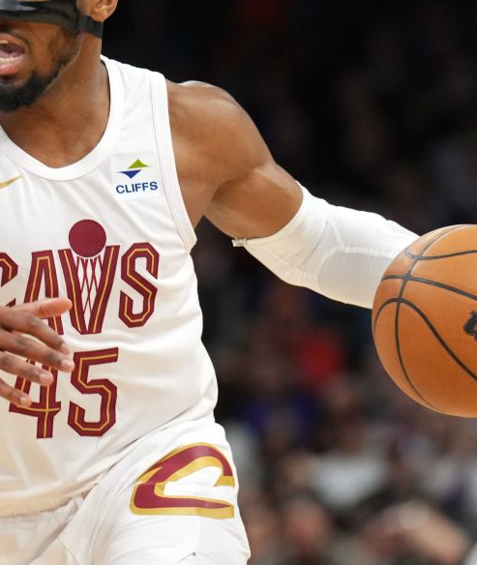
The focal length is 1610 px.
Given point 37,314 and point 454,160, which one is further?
point 454,160

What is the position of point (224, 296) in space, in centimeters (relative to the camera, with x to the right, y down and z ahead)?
(-8, 9, 1011)

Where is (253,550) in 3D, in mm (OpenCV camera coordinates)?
(78, 1373, 8377)

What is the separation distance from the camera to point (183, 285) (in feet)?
13.4

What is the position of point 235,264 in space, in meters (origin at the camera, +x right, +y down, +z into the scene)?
(-0.02, -0.12, 10.63)

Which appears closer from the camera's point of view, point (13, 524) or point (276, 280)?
point (13, 524)

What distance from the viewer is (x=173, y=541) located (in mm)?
3737

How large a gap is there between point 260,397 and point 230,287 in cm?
95

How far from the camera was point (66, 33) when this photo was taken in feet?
13.0

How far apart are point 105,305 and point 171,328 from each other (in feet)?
0.72

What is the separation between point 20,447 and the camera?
389cm

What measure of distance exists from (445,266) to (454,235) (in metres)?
0.11

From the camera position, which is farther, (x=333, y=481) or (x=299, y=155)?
(x=299, y=155)

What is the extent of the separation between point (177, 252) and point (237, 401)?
18.5ft

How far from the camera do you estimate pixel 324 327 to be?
10021 mm

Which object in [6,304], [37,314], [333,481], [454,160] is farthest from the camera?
[454,160]

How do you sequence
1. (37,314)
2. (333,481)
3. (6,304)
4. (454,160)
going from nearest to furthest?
(37,314)
(6,304)
(333,481)
(454,160)

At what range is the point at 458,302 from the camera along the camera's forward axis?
4.08m

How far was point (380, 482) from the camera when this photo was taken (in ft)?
28.5

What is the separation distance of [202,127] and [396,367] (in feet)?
2.62

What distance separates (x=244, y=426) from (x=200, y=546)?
563cm

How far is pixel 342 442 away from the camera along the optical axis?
9.02 metres

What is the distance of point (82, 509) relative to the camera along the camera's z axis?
12.7 ft
